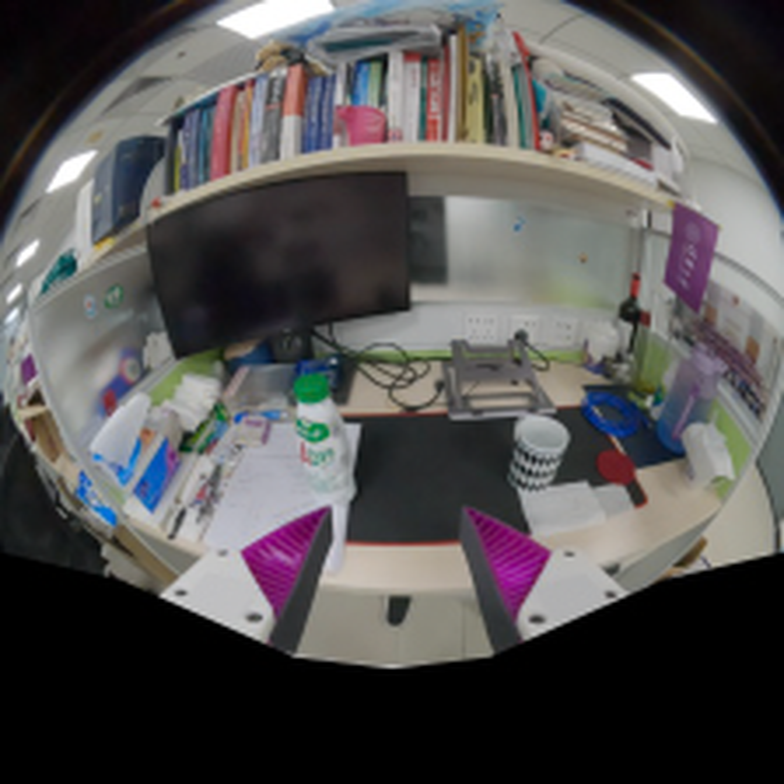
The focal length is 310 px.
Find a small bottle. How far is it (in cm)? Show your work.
Position in the image: (323, 449)
Edges: (302, 443), (344, 436)
Apparent span = sqrt((344 - 302)^2 + (443 - 436)^2) = 43 px
True span: about 5.1 cm
Distance from the camera = focal length * true span / apparent span = 310 * 5.1 / 43 = 36.8 cm
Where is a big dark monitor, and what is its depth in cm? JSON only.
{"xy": [264, 260], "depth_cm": 53.4}
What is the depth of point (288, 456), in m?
0.52
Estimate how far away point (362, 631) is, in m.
0.90
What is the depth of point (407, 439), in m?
0.55
